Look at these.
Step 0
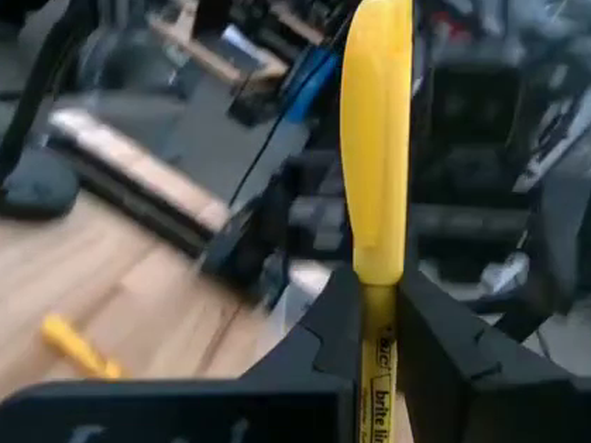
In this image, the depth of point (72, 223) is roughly 61.5 cm.
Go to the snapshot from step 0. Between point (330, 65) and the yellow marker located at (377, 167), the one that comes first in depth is the yellow marker located at (377, 167).
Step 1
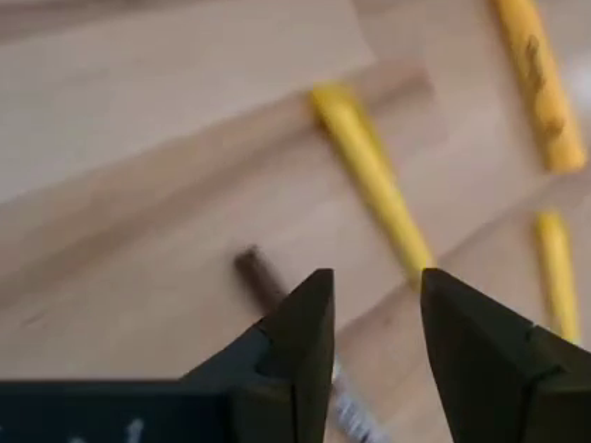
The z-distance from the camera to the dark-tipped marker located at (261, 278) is 16.5 cm.
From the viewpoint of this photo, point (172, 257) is 16.0 cm away.
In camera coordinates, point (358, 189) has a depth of 19.1 cm.
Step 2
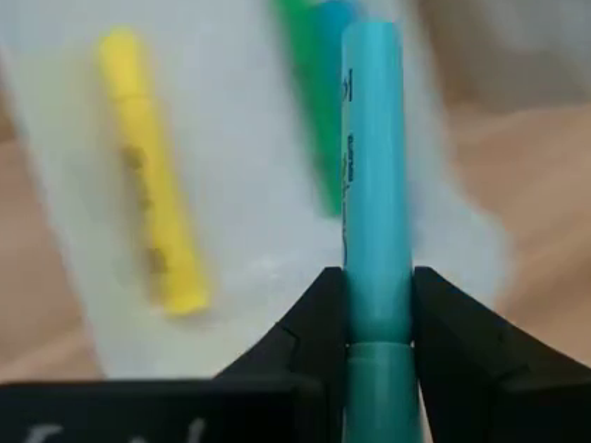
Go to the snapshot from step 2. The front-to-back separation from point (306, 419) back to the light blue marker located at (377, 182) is 5.9 cm.
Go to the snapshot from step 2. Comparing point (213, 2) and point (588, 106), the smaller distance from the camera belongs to point (213, 2).
